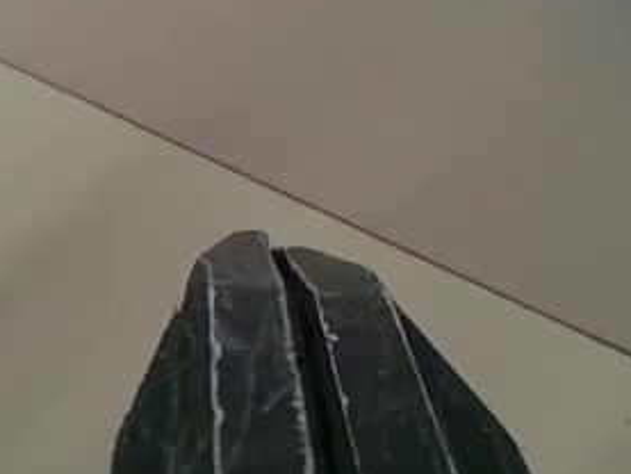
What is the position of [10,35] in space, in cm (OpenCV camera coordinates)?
(-13.2, -8.7, 36.7)

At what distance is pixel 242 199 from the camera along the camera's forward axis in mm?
281

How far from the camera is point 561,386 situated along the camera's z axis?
0.734 ft

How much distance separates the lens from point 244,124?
30.4 cm

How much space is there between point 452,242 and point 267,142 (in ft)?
0.25

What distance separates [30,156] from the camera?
12.16 inches

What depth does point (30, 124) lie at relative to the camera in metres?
0.32

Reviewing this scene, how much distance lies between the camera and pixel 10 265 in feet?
0.90

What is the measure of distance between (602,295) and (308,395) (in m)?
0.19

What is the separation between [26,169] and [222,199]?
7.7 centimetres

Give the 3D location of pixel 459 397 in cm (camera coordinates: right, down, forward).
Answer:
(1.1, 1.2, 7.0)

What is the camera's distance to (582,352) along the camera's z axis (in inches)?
9.02

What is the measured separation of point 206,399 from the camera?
0.07 metres

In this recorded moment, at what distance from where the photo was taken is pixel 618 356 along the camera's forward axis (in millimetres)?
227

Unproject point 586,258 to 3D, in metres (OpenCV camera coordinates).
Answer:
(0.072, 0.005, 0.247)

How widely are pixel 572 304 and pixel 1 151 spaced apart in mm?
201
